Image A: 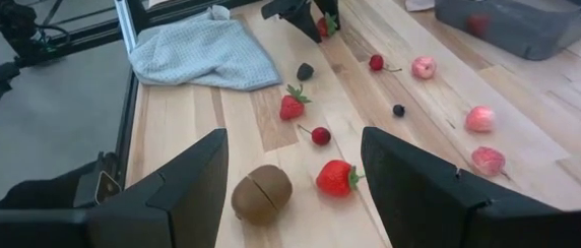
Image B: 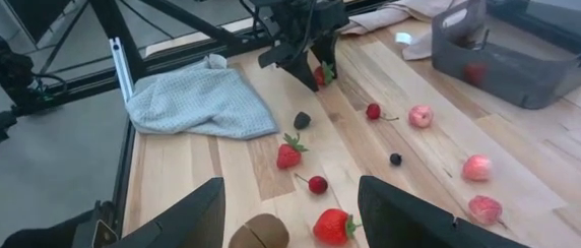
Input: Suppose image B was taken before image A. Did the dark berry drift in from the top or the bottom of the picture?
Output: the bottom
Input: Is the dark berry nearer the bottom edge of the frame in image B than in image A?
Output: yes
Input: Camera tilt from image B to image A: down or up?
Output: down
